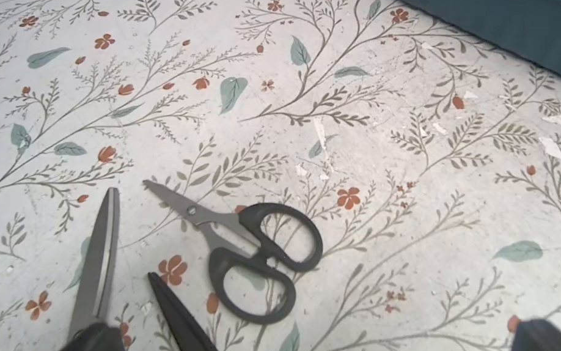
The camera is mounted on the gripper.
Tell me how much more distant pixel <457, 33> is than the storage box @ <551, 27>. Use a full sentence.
Relative to the camera, pixel <457, 33> is deeper than the storage box @ <551, 27> by 2.5 in.
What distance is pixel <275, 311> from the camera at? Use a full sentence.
From where the picture was taken, pixel <275, 311> is about 8.6 in away.
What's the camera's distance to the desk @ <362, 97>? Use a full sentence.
The range from the camera to the desk @ <362, 97> is 10.9 in.
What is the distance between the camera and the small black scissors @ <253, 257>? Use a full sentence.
The scene depth at the small black scissors @ <253, 257> is 8.9 in.
